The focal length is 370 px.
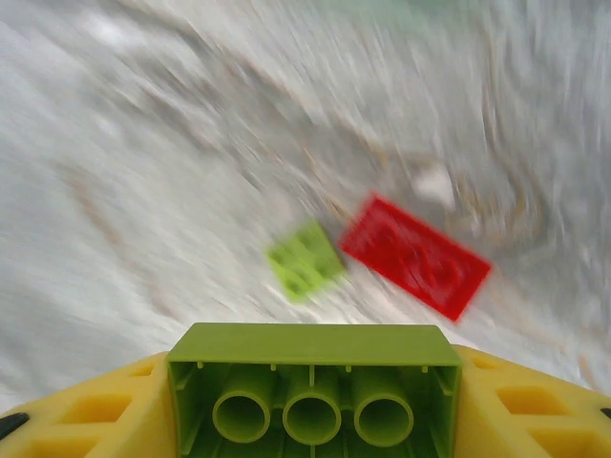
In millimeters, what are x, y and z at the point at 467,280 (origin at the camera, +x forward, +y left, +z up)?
(167, -72, -23)

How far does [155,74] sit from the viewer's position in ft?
0.755

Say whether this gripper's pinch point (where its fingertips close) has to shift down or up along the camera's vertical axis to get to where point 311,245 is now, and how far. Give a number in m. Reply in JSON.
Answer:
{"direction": "up", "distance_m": 0.027}

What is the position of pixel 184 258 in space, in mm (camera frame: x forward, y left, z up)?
(216, 71, -17)

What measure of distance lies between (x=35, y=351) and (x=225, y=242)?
0.141 m

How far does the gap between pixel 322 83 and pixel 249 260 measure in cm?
10.8

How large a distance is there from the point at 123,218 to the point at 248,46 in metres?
0.128

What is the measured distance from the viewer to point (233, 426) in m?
0.080

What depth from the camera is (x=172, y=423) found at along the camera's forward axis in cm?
8.0

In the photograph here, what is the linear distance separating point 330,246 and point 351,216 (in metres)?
0.027

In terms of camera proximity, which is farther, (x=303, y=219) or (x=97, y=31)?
(x=97, y=31)

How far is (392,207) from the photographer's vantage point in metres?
0.174

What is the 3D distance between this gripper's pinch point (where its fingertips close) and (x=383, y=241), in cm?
9.4

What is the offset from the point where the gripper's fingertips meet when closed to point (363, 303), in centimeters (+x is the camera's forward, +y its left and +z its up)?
(10.3, -2.9, -0.4)

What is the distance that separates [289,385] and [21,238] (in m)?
0.239

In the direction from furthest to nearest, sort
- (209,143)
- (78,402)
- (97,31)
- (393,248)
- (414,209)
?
(97,31), (209,143), (414,209), (393,248), (78,402)

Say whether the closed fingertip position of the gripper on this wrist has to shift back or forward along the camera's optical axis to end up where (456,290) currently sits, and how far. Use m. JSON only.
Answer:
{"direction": "forward", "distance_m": 0.074}

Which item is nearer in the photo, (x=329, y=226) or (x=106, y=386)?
(x=106, y=386)

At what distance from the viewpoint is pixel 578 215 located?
0.595 feet

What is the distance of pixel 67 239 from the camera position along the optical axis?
0.232 m

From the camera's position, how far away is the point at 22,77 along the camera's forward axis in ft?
0.813

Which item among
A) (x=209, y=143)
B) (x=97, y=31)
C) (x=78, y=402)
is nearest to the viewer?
(x=78, y=402)

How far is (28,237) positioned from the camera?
237 millimetres

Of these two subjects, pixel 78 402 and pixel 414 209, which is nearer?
pixel 78 402

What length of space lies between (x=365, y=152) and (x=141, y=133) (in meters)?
0.137

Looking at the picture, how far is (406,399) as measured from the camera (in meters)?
0.078

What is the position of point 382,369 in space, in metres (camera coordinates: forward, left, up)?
(0.082, -0.017, -0.031)
